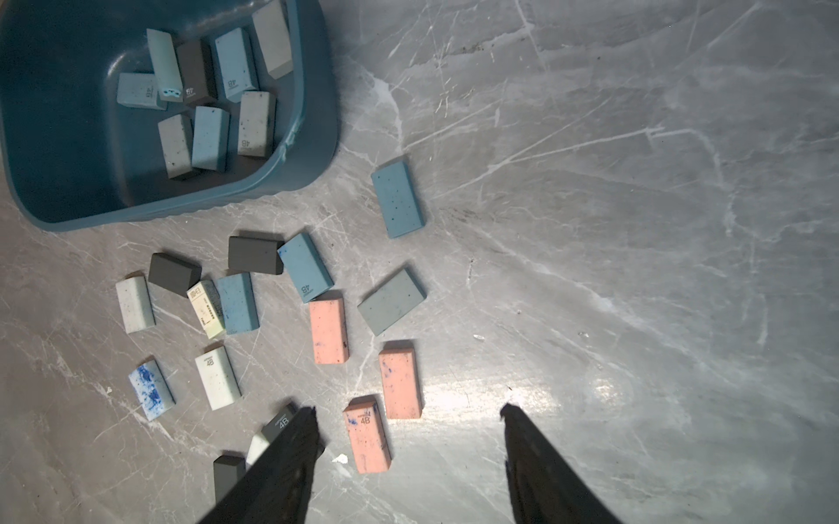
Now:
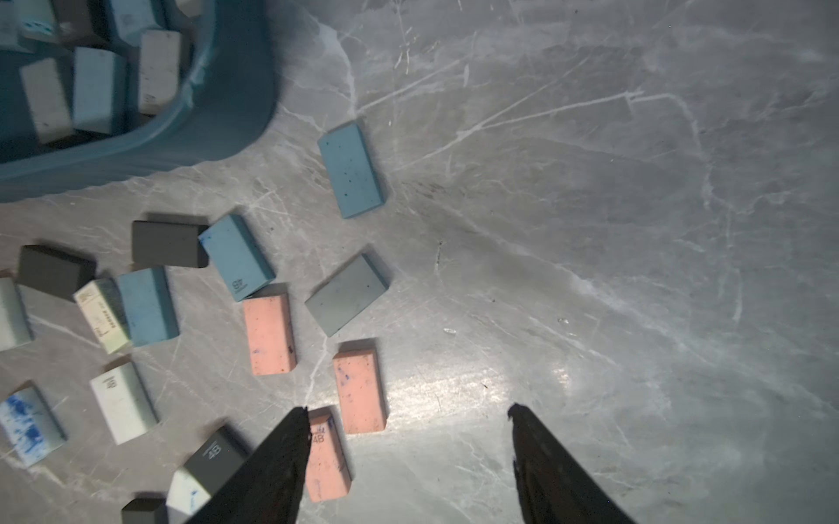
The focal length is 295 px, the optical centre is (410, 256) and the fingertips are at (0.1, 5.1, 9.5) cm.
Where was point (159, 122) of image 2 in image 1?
[262, 172]
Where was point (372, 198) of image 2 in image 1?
[414, 222]
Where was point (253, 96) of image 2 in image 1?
[322, 141]
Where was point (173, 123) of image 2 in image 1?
[271, 172]
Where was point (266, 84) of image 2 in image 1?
[332, 129]
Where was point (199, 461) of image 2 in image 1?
[272, 429]
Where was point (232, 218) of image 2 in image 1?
[303, 236]
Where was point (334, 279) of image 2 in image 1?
[381, 288]
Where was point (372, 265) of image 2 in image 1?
[413, 278]
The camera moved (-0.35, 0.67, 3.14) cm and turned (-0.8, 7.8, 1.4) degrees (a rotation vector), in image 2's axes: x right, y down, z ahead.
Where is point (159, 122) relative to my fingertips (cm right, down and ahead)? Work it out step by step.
Same point in image 1: (262, 172)
Lens distortion: small
Without the rotation = (262, 172) rotated by (0.8, -7.8, -1.4) degrees = (205, 165)
Shift in x = 205 - 159 = 46 px
Pixels from centre = 205 - 410 = -205 px
Depth = (focal length × move right - pixels from centre × move ahead) / shift = (295 × (-0.35) - (-205) × 3.14) / 46 = (-103.25 - (-643.7)) / 46 = 540.45 / 46 = 11.7 cm
Right of the camera ≈ -10.0 cm
Down from the camera ≈ -5.0 cm
From the fingertips = (right, down, depth) - fingertips = (-10.0, -5.0, 11.7) - (0.1, 5.1, 9.5) = (-10.1, -10.1, 2.2) cm
Between the fingers? no
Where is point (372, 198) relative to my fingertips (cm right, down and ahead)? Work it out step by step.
Same point in image 1: (414, 222)
Lens distortion: small
Without the rotation = (414, 222) rotated by (0.8, -7.8, -1.4) degrees = (373, 218)
Shift in y = 218 - 198 = 20 px
Pixels from centre = 218 - 256 = -38 px
Depth = (focal length × move down - pixels from centre × move ahead) / shift = (295 × 0.67 - (-38) × 3.14) / 20 = (197.65 - (-119.32)) / 20 = 316.97 / 20 = 15.8 cm
Right of the camera ≈ -2.0 cm
Down from the camera ≈ -2.9 cm
From the fingertips = (right, down, depth) - fingertips = (-2.0, -2.9, 15.8) - (0.1, 5.1, 9.5) = (-2.1, -8.0, 6.3) cm
Between the fingers? no
